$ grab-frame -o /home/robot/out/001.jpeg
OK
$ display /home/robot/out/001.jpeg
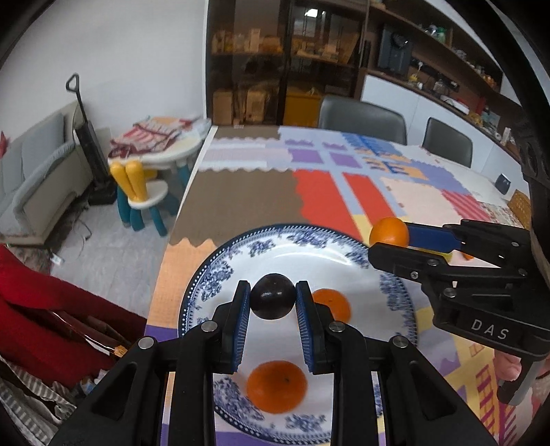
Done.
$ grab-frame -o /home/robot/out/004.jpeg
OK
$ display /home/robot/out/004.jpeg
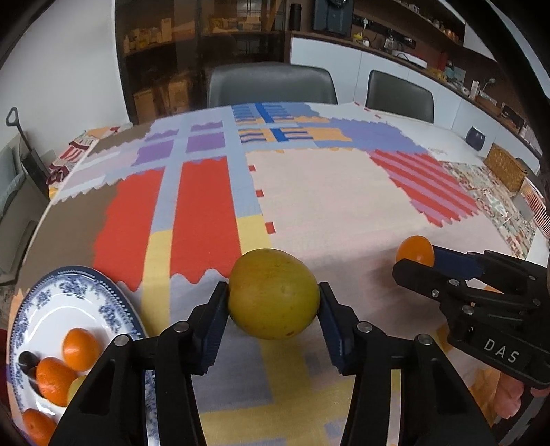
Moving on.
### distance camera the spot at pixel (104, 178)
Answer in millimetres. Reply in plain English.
Somewhere near 241 mm.

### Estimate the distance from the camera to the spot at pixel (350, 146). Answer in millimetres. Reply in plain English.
I'd say 319 mm.

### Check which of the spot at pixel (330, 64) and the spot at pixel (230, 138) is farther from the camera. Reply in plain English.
the spot at pixel (330, 64)

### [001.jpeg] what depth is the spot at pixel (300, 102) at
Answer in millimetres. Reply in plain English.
The camera is 1041 mm from the spot at pixel (300, 102).

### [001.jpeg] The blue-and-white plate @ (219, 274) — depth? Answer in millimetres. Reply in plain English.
I'd estimate 187 mm.

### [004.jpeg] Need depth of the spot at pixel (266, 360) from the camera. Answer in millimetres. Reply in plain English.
112 mm, roughly.

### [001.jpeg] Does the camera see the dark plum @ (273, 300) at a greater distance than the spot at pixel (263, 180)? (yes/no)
No

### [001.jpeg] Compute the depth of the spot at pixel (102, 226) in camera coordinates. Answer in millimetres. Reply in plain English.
Depth: 1153 mm.

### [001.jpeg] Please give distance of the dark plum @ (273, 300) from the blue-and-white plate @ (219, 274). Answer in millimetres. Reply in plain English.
Roughly 95 mm in a straight line.

